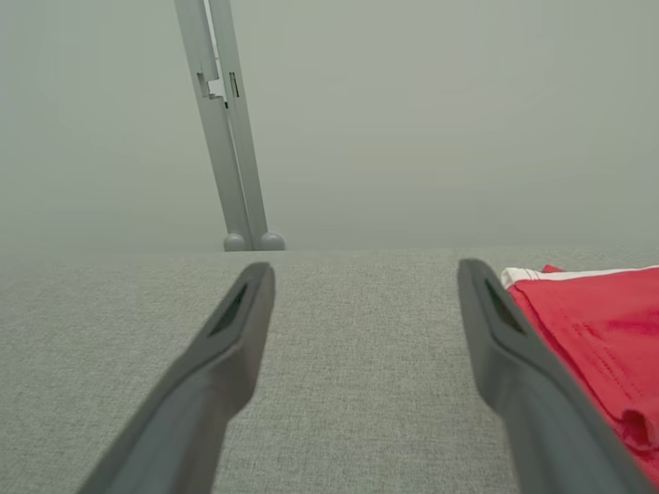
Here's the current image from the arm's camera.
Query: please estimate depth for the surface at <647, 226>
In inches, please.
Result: 26.9
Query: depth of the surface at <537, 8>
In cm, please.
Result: 57.2
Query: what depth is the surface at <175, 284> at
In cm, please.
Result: 42.1
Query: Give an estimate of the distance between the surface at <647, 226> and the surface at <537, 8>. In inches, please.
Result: 14.6
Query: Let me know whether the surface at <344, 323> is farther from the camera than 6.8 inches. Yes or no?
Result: yes
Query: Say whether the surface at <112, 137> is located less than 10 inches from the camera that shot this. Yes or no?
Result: no
